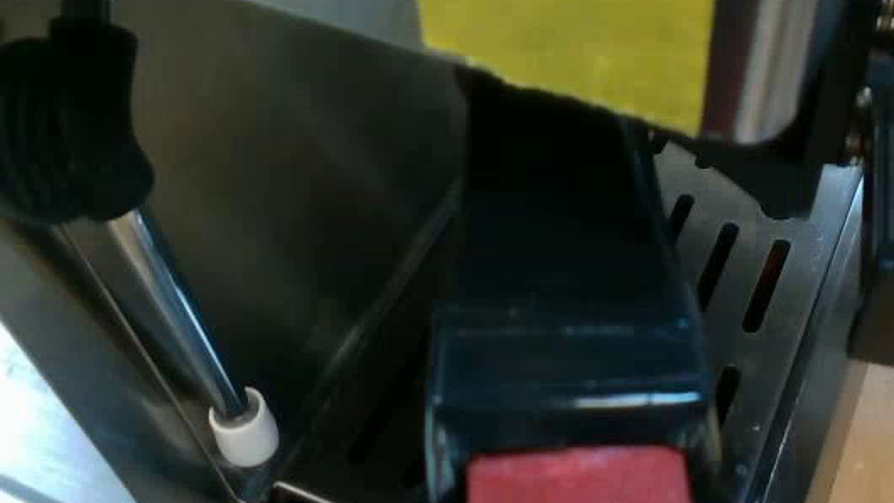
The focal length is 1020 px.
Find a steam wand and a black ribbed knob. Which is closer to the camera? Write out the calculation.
Steam wand: pixel (181, 314), depth ≈ 19.0 cm
Black ribbed knob: pixel (63, 120), depth ≈ 14.8 cm
Depths: 14.8 < 19.0
Closer to the camera: black ribbed knob
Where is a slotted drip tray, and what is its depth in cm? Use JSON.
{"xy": [744, 275], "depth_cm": 29.3}
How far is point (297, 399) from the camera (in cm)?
25.8
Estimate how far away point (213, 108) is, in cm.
19.5
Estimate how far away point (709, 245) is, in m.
0.300
